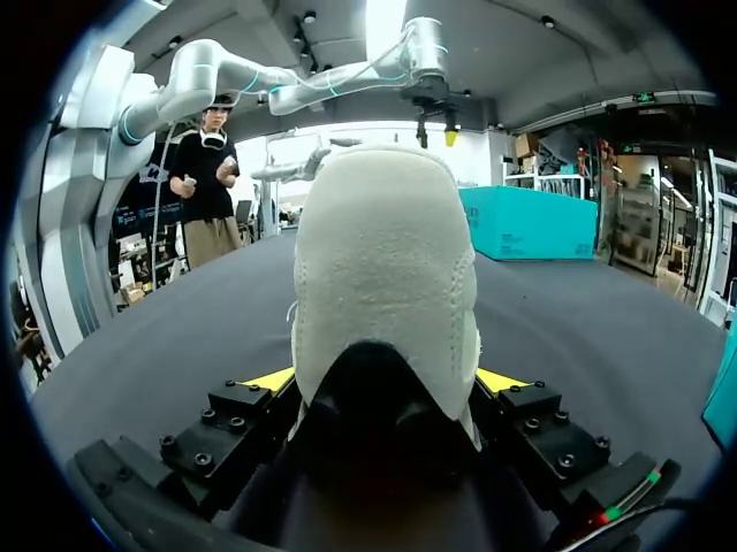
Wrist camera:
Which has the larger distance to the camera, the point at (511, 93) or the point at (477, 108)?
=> point at (477, 108)
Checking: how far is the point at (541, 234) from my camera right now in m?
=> 0.402
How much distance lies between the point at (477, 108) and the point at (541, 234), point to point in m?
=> 5.265
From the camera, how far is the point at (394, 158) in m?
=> 0.065
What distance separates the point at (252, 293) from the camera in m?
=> 0.291
